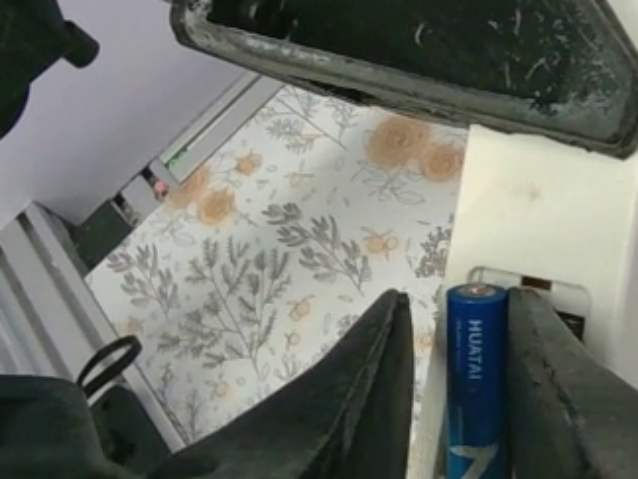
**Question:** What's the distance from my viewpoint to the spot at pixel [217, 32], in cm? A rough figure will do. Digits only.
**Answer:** 16

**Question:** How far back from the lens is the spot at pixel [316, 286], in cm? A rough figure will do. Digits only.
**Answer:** 55

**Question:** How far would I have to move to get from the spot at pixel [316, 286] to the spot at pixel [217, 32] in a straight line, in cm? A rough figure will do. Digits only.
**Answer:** 39

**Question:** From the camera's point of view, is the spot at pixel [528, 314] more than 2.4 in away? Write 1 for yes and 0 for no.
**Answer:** 1

